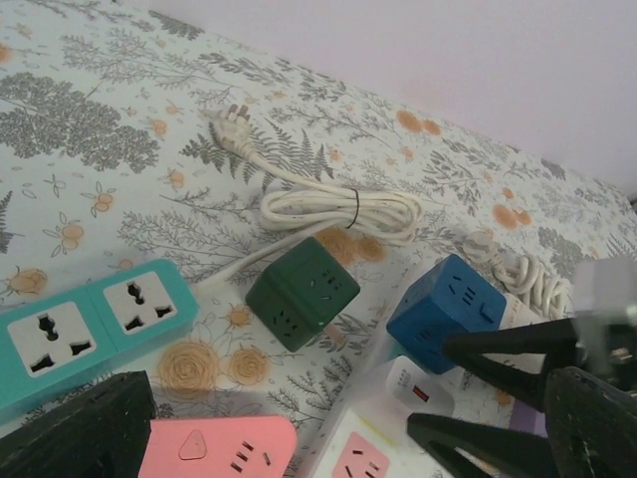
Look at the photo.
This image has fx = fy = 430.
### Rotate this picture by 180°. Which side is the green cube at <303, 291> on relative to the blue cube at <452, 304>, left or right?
Right.

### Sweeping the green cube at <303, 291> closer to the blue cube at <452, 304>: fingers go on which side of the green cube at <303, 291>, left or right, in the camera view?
Left.

